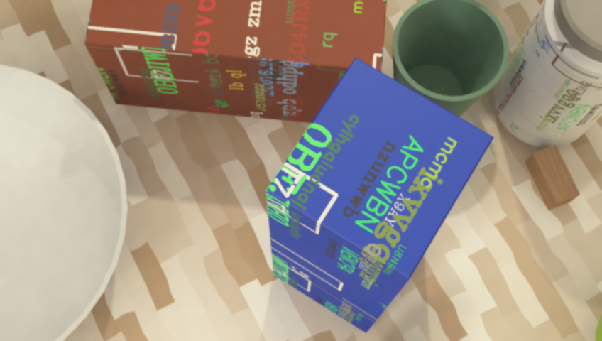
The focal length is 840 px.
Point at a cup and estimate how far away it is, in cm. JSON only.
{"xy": [449, 52], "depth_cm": 55.6}
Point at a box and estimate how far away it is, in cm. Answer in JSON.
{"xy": [233, 52], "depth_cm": 47.5}
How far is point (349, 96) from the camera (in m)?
0.359
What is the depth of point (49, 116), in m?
0.536
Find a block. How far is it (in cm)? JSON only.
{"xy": [551, 177], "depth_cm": 53.5}
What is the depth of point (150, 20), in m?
0.481
